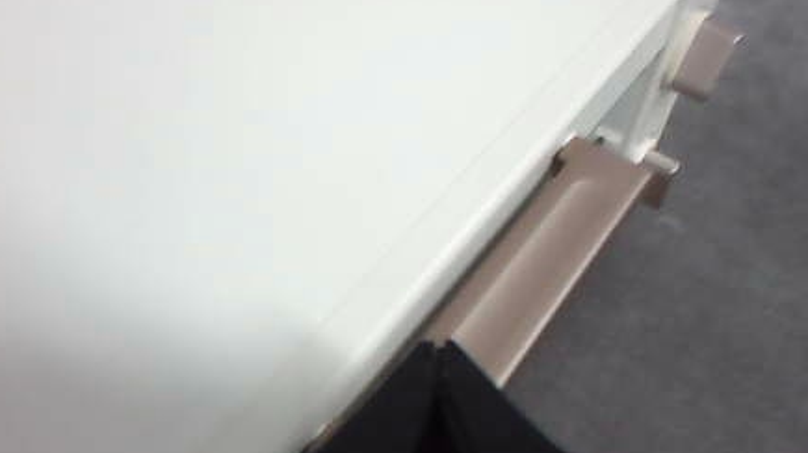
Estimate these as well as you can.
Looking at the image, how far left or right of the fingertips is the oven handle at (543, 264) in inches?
1.1 to the right
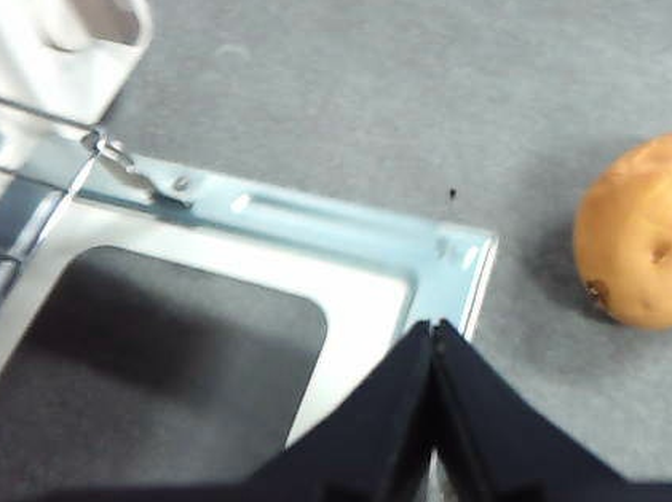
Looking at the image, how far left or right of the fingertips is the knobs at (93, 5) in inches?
4.4 to the left
